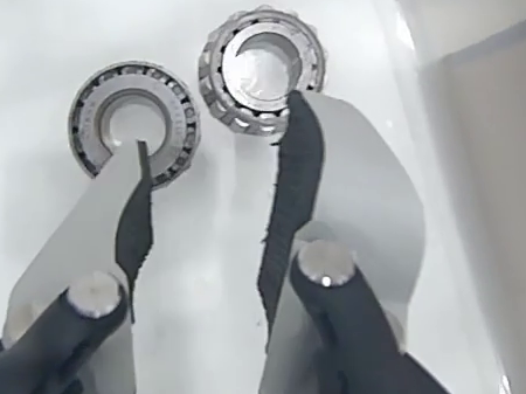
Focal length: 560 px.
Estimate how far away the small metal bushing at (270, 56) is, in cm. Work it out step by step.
True size ≈ 3.8 cm
Edges: (213, 116), (304, 22)
Size in pixels = √((304 − 213)² + (116 − 22)²) = 131 px
Depth = focal length × true size / size in pixels = 560 × 3.8 / 131 = 16.2 cm
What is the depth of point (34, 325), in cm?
8.4
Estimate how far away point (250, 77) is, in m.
0.17
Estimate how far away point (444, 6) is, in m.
0.16
